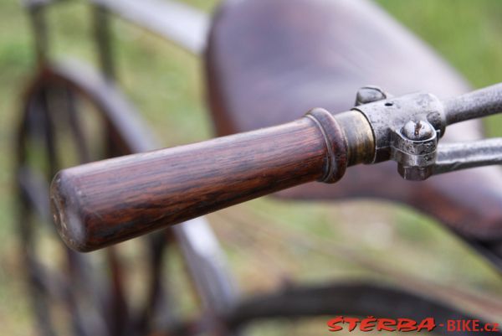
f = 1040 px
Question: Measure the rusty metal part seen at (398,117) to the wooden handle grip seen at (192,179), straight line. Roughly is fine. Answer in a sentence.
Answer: Measured point to point, the rusty metal part seen at (398,117) and the wooden handle grip seen at (192,179) are 9 cm apart.

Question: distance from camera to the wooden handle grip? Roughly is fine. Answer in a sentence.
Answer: The distance from the camera to the wooden handle grip is 39 cm.

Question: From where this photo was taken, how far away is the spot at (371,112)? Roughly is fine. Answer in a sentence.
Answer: Seen from the camera, the spot at (371,112) lies at a depth of 43 cm.

